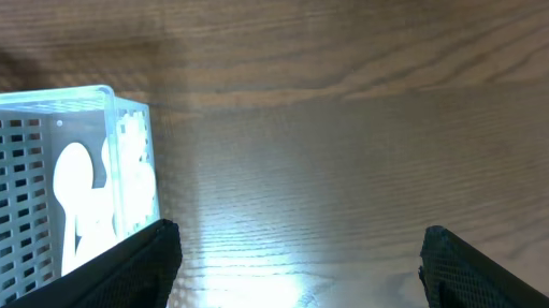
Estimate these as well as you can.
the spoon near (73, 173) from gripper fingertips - 331 mm.
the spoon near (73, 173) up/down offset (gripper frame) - Down: 115 mm.
